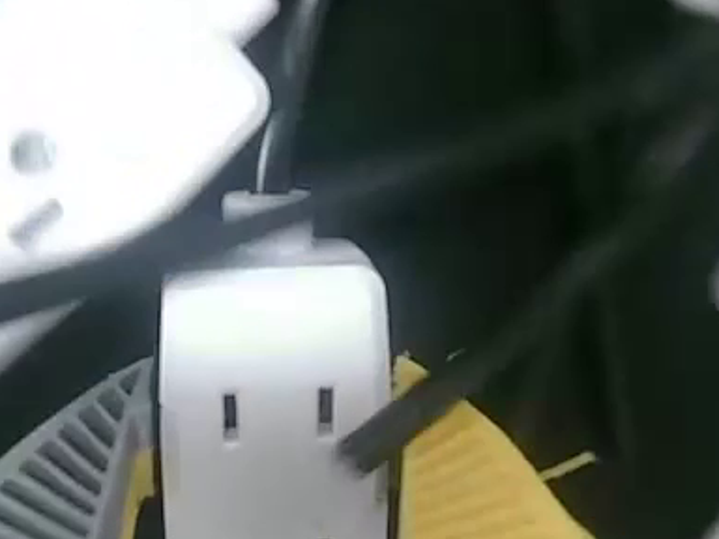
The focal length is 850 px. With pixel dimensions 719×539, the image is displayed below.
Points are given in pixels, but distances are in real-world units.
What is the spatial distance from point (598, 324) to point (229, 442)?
2.75 inches

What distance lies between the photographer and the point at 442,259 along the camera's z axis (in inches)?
5.76

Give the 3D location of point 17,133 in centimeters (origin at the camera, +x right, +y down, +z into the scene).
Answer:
(-4.7, -1.9, 11.3)

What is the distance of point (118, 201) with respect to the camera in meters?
0.118

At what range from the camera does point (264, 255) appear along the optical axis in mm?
126

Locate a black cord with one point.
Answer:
[484,364]

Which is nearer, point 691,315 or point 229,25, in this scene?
point 229,25

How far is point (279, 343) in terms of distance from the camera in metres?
0.118

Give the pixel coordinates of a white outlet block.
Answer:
(268, 466)

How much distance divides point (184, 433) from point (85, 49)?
0.177 ft

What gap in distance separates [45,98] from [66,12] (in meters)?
0.012

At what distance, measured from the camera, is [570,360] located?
0.154 metres

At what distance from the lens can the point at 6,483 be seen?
96 millimetres

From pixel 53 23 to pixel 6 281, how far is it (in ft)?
0.119

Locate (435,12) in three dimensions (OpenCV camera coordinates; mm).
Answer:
(11, -39, 133)

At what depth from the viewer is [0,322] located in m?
0.117

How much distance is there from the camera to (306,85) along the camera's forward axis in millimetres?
131

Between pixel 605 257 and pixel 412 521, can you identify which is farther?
pixel 605 257

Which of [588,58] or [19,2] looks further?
[588,58]
